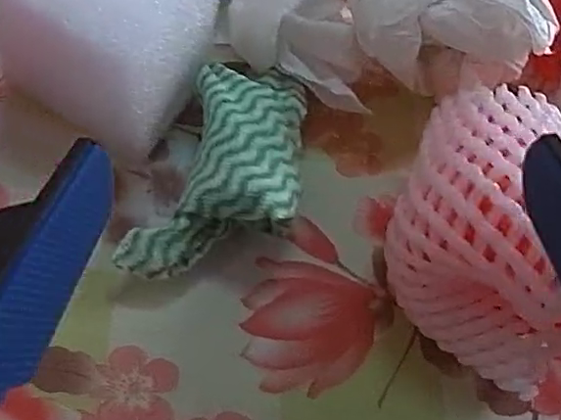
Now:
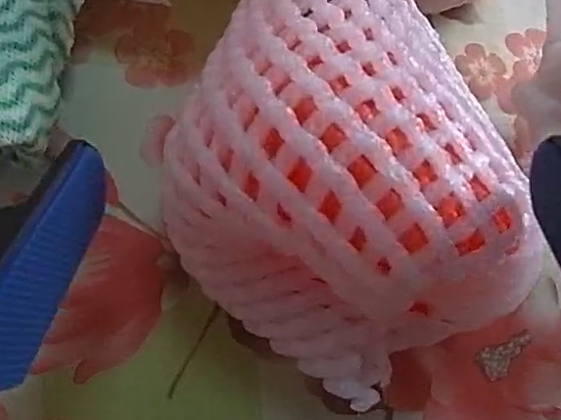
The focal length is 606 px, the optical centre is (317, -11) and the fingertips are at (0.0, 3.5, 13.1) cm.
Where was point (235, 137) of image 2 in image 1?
[457, 204]
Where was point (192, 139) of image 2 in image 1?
[420, 207]
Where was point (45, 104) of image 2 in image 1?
[297, 189]
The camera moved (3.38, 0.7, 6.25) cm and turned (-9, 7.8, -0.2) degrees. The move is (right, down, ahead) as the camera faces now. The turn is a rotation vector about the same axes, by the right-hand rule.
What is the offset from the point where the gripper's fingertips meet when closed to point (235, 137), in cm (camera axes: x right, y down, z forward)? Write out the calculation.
In image 1: (457, 204)
Lens distortion: too large to triangulate
Estimated depth ~ 11.8 cm
Right of the camera = (x - centre x) * depth / focal length = (235 - 317) * 11.8 / 606 = -1.6 cm
Down from the camera = (y - centre y) * depth / focal length = (137 - (-11)) * 11.8 / 606 = 2.9 cm
Offset = (right, down, depth) - fingertips = (-1.6, 2.9, 11.8) - (0.0, 3.5, 13.1) = (-1.6, -0.6, -1.3) cm
Between the fingers? yes
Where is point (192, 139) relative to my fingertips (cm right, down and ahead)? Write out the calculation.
In image 1: (420, 207)
Lens distortion: too large to triangulate
Estimated depth ~ 12.5 cm
Right of the camera ~ -2.7 cm
Down from the camera ~ 3.2 cm
Offset = (right, down, depth) - fingertips = (-2.7, 3.2, 12.5) - (0.0, 3.5, 13.1) = (-2.7, -0.3, -0.6) cm
Between the fingers? maybe
